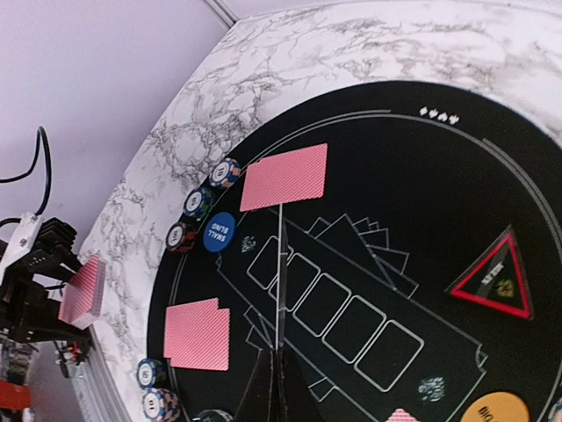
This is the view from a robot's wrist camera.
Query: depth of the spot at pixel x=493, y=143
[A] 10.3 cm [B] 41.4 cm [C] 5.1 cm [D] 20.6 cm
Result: D
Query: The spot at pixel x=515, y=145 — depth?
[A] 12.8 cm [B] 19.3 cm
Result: B
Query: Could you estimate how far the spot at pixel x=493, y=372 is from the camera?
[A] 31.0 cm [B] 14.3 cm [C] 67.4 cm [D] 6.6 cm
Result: B
